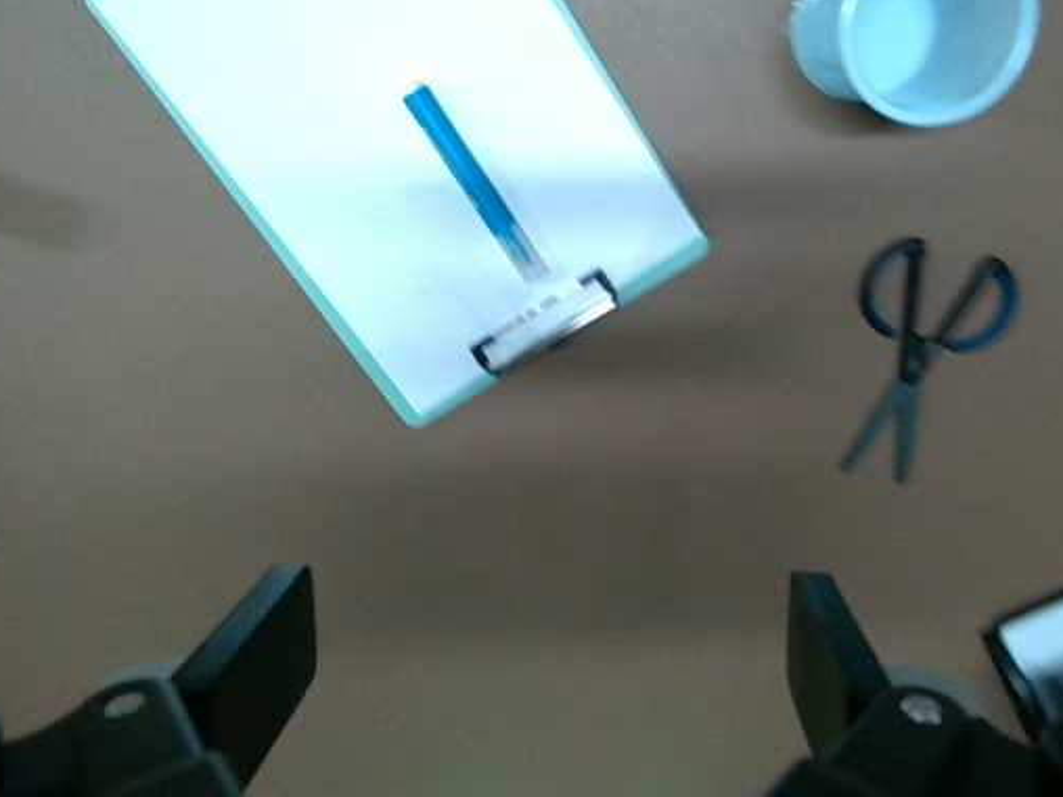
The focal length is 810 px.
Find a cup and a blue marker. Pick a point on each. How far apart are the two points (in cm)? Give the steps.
Cup: at (915, 24), depth ≈ 44.8 cm
Blue marker: at (423, 105), depth ≈ 44.7 cm
Difference in the image plane ≈ 27.7 cm
Depth difference = 44.8 − 44.7 = 0.1 cm
Straight-line distance = √(difference in the image plane² + depth difference²) = √(27.7² + 0.1²) = 27.7 cm
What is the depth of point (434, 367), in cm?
50.4
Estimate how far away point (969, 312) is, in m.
0.504
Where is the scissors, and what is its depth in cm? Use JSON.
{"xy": [921, 348], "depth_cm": 50.9}
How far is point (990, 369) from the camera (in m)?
0.516
